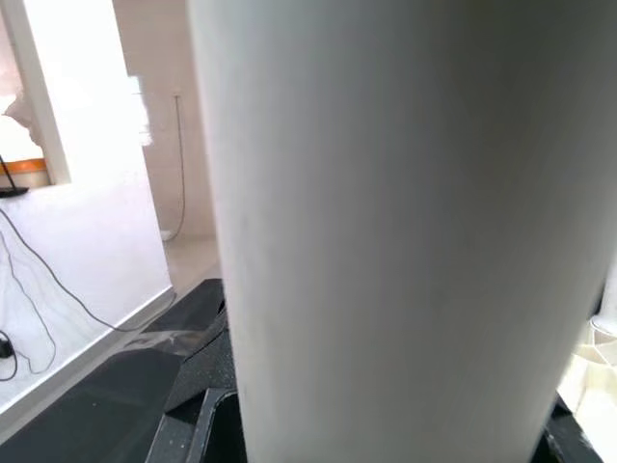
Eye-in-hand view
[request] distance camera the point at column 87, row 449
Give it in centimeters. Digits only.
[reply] 40.8
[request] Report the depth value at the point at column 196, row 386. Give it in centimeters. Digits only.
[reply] 6.8
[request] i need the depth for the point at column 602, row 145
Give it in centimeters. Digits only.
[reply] 4.4
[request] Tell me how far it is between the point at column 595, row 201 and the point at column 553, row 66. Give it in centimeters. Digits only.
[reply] 1.7
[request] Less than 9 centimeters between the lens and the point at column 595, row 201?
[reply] Yep
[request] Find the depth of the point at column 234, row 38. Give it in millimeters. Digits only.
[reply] 44
